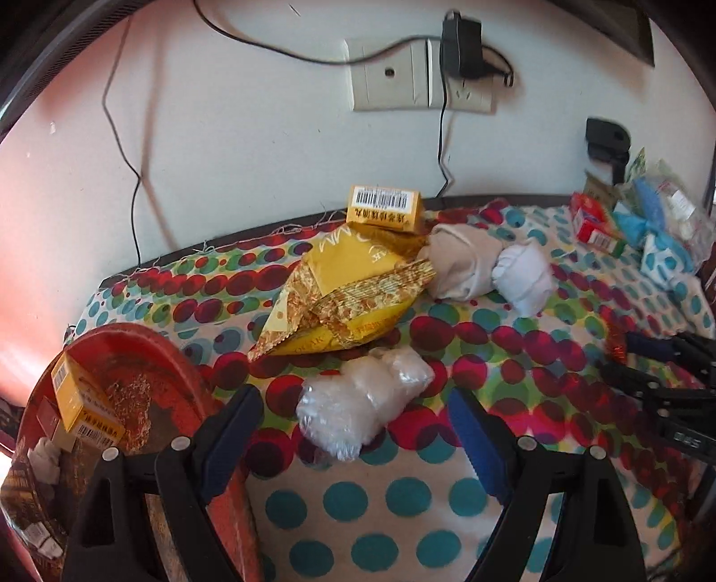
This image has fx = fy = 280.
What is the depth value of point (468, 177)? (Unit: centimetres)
30.4
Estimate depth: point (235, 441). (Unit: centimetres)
7.7
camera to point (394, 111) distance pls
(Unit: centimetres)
23.4
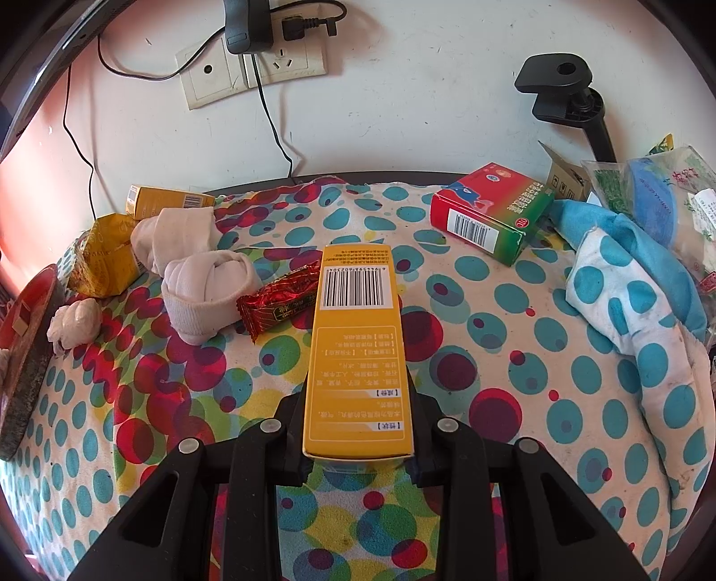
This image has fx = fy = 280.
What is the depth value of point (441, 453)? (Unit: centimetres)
7.0
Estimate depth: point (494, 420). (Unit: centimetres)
11.0
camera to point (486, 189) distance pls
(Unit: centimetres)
18.2
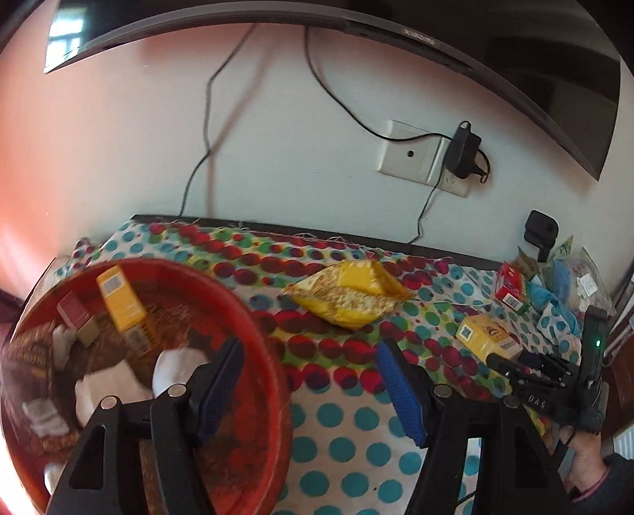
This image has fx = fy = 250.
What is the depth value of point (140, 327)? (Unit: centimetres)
17.5
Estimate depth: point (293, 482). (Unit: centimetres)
13.8
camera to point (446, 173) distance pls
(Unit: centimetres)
34.6
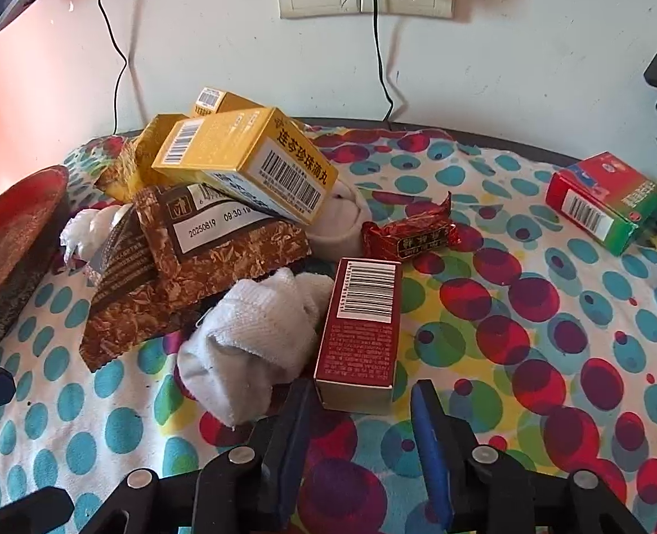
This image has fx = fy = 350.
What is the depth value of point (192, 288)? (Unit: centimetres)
15.3
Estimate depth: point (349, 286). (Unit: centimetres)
14.1
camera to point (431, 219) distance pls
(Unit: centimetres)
19.7
